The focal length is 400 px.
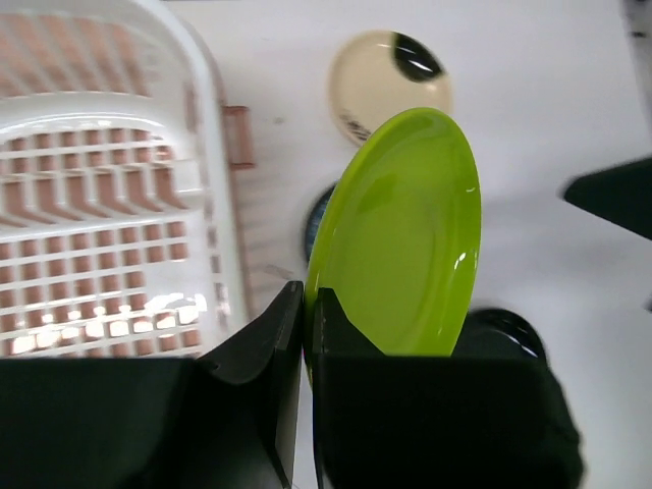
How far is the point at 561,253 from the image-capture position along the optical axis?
50.7 cm

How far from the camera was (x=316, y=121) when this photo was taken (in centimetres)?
45.2

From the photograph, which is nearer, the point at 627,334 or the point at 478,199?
the point at 478,199

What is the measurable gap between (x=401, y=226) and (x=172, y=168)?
253mm

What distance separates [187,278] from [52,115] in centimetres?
20.1

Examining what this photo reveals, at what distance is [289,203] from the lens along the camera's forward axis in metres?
0.438

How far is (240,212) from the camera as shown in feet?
1.396

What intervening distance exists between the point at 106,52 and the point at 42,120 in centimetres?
11.9

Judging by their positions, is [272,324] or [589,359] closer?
[272,324]

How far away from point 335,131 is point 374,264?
31.0 cm

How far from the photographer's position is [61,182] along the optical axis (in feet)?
1.113

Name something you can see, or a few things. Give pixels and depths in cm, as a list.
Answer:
- pale pink dish rack (219, 102): 27.0 cm
- black plate (504, 330): 46.6 cm
- lime green plate (402, 234): 19.3 cm
- cream plate (382, 86): 47.2 cm

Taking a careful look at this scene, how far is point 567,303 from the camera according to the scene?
1.649ft

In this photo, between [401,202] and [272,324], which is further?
[401,202]

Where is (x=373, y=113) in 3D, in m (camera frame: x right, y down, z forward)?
(0.055, -0.157, 0.466)

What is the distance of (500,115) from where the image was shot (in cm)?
50.5

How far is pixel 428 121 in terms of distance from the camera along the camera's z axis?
0.557ft

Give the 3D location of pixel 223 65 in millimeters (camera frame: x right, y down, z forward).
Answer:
(-112, -199, 435)
